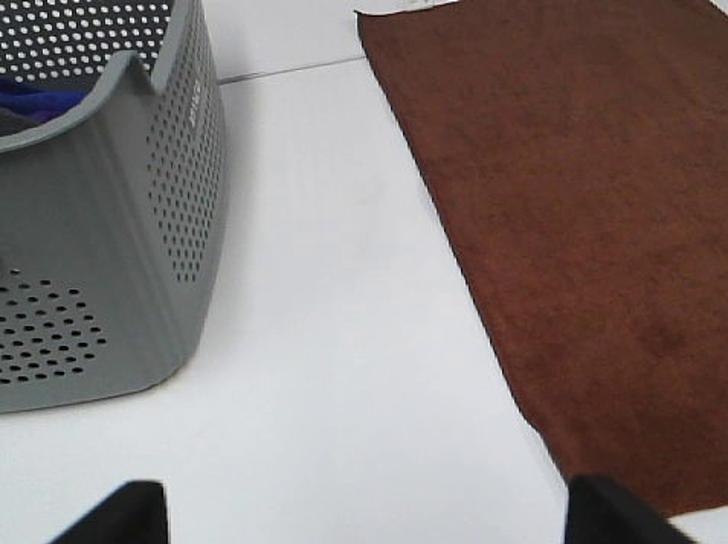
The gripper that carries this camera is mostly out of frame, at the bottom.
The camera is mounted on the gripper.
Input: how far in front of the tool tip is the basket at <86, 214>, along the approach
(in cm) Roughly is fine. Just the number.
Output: 25
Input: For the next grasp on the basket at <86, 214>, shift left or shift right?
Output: left
